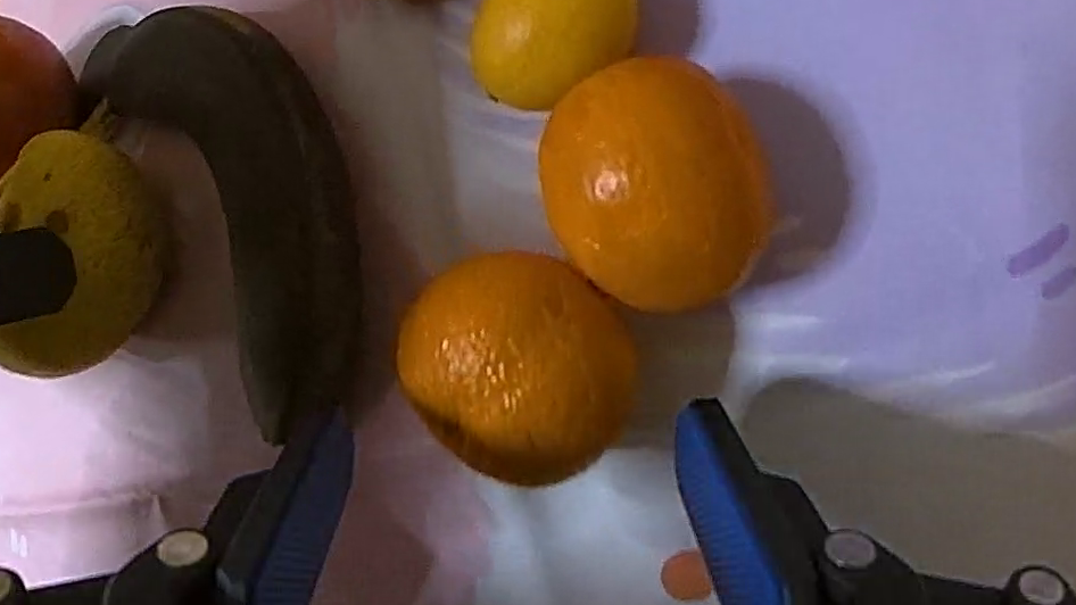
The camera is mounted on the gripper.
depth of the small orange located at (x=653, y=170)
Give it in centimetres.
about 10.9 centimetres

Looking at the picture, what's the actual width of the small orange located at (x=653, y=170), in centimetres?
about 3.8 centimetres

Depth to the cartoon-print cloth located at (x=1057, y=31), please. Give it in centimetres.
about 11.8 centimetres

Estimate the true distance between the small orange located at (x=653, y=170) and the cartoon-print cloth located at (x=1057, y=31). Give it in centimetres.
about 10.8 centimetres

